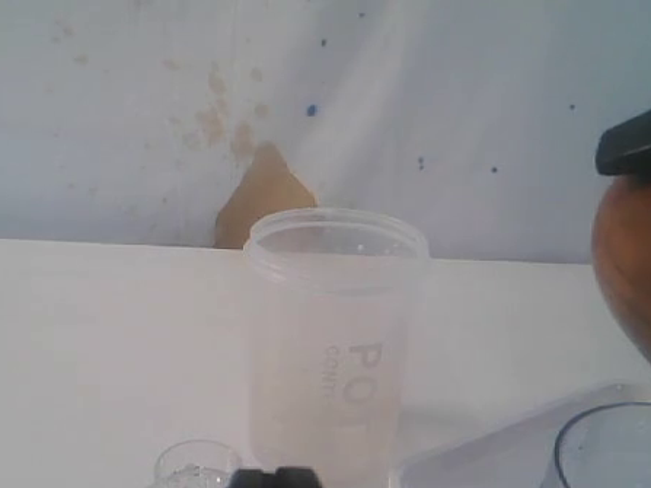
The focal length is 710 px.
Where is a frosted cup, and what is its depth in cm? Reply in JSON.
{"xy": [337, 276], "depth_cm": 34.8}
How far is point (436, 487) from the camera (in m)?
0.410
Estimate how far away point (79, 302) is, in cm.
58.4
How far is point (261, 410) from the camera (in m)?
0.406
